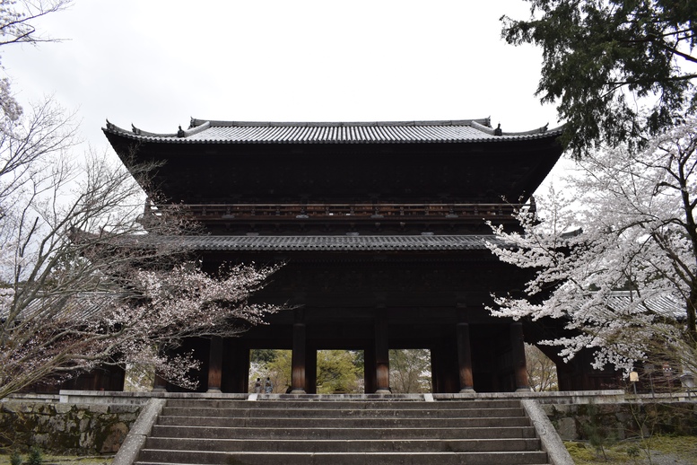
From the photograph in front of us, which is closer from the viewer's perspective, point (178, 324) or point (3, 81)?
point (3, 81)

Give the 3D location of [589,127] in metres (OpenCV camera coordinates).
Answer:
(4.74, -2.05, 9.73)

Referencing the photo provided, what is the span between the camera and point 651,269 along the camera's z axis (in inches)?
423

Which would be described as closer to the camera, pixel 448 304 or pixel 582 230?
pixel 582 230

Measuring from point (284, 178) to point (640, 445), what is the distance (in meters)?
12.7

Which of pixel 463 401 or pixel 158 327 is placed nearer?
pixel 463 401

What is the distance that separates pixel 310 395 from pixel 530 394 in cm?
505

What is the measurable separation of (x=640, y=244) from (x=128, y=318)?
41.6 feet

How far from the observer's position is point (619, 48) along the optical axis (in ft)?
28.2

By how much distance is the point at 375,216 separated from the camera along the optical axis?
16.2 metres

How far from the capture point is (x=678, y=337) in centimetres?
814

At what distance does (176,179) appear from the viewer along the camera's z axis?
17516mm

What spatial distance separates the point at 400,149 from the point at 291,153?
368 centimetres

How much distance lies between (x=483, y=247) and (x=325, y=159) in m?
6.45

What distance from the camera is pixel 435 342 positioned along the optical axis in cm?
1838

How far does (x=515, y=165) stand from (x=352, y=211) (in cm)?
601

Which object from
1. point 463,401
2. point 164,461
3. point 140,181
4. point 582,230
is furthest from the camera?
point 140,181

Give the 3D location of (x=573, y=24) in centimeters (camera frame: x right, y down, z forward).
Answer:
(446, -412, 982)

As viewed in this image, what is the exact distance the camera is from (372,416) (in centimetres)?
985

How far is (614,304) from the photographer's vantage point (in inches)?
610

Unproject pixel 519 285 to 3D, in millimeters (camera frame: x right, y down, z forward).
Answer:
(5196, 1619, 15023)

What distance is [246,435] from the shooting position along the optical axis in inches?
360

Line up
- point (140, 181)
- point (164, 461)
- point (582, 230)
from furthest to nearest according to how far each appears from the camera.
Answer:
1. point (140, 181)
2. point (582, 230)
3. point (164, 461)
